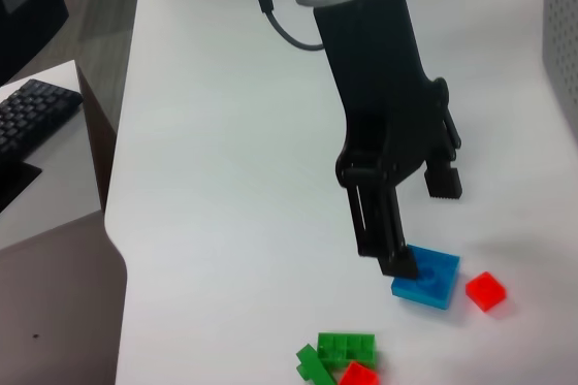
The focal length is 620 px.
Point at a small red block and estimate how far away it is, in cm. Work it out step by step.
Pixel: (484, 288)
Edges: (475, 302), (496, 280)
Apparent span = √((496 - 475)² + (302 - 280)²) = 30 px
Real span ≈ 1.8 cm
Depth = focal length × real span / apparent span = 620 × 1.8 / 30 = 37.2 cm
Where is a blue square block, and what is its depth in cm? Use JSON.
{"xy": [430, 288], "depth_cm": 35.7}
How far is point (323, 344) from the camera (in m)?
0.352
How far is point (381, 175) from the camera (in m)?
0.290
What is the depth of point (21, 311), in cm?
83.1
